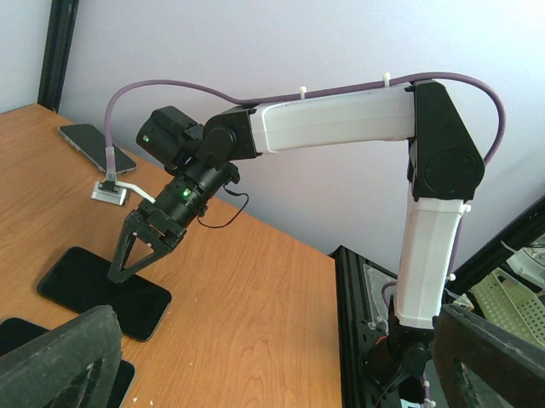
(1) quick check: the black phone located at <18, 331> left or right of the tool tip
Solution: Left.
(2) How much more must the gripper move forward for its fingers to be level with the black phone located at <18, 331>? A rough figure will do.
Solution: 18 cm.
